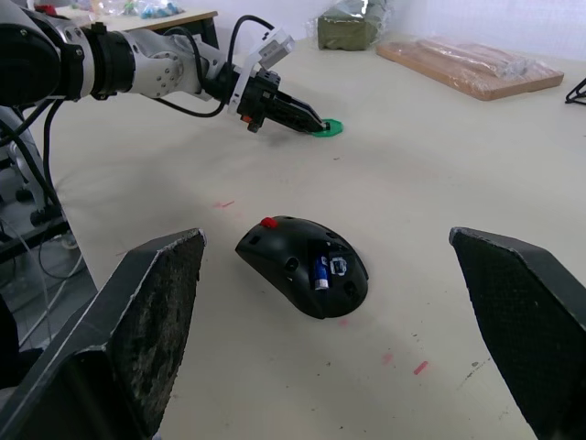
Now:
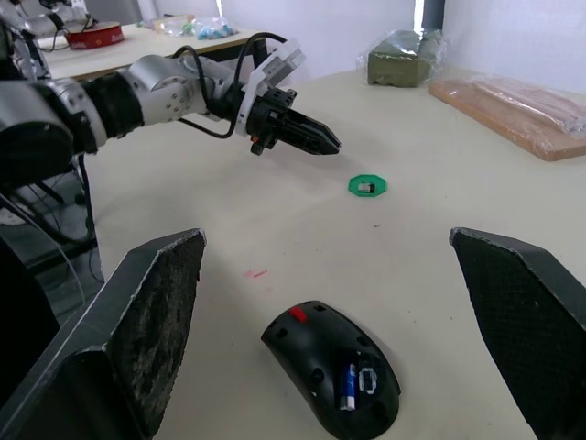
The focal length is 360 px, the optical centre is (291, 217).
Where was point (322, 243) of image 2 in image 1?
[286, 175]
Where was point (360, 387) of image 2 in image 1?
[332, 271]
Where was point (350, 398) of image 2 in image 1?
[323, 280]
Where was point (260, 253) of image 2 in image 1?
[226, 188]
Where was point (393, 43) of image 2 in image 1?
[341, 8]
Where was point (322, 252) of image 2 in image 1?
[287, 182]
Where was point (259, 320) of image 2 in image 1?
[231, 239]
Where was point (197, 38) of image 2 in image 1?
[140, 16]
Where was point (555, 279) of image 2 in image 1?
on the gripper
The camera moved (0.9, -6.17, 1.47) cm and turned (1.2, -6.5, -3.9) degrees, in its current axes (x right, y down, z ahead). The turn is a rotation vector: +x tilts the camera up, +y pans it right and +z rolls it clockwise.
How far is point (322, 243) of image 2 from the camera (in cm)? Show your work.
In image 1: (286, 175)
Lens distortion: small
With the camera's turn undone = (286, 175) rotated by (-1.2, 6.5, 3.9) degrees = (330, 184)
Parallax in y = 184 - 243 = -59 px
Pixels from centre = 184 - 217 = -33 px
Depth = (focal length * move down - pixels from centre * move ahead) / parallax = (360 * (-6.17) - (-33) * 1.47) / (-59) = (-2221.2 - (-48.51)) / (-59) = -2172.69 / (-59) = 36.8 cm
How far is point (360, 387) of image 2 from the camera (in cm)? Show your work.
In image 1: (332, 271)
Lens distortion: small
With the camera's turn undone = (332, 271) rotated by (-1.2, 6.5, 3.9) degrees = (370, 284)
Parallax in y = 284 - 387 = -103 px
Pixels from centre = 284 - 217 = 67 px
Depth = (focal length * move down - pixels from centre * move ahead) / parallax = (360 * (-6.17) - 67 * 1.47) / (-103) = (-2221.2 - 98.49) / (-103) = -2319.69 / (-103) = 22.5 cm
